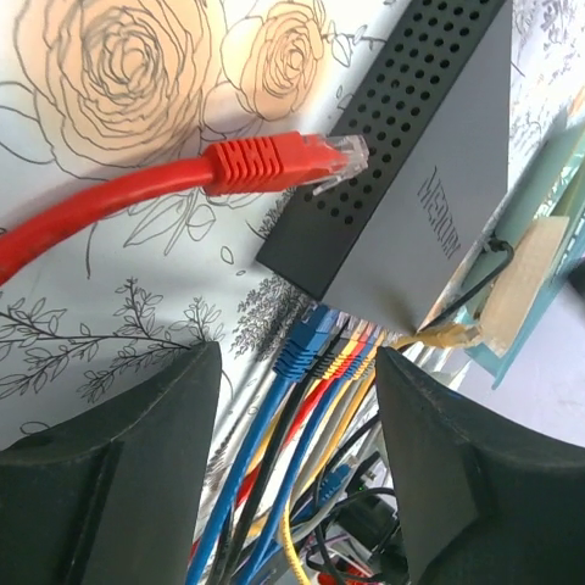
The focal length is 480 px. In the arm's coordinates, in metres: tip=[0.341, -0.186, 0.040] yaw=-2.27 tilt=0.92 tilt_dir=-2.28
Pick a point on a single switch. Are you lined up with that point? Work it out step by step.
Single switch: at (406, 183)
Where the gripper would land if it went straight down: (241, 319)
Error right in the picture ≈ 0.047 m
Error up in the picture ≈ 0.040 m
Picture right, in the arm's axes = (cos(yaw), sin(yaw)) = (cos(-2.27), sin(-2.27)) = (-0.644, -0.765)
Picture up, in the arm's axes = (-sin(yaw), cos(yaw)) = (0.765, -0.644)
Move = error right × picture right + error up × picture up = 0.047 × (-0.644, -0.765) + 0.040 × (0.765, -0.644) = (0.000, -0.062) m
Goal = tip + move = (0.341, -0.186) + (0.000, -0.062) = (0.341, -0.248) m
Distance to move = √(0.000² + (-0.062)²) = 0.062 m
Lined up (within 0.02 m)? 0.062 ≥ 0.02, so no
